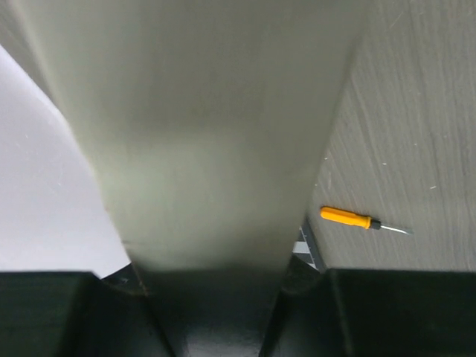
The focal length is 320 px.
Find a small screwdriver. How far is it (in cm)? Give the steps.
Pixel: (335, 215)
Opposite edges: (320, 211), (411, 233)
Span in the image = sqrt((411 - 320)^2 + (233 - 211)^2) = 94 px
Actual span ≈ 13.7 cm
Depth = focal length * actual span / span in the image = 320 * 13.7 / 94 = 46.6 cm
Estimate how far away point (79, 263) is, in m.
0.595
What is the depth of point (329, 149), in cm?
42.7
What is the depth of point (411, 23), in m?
0.292
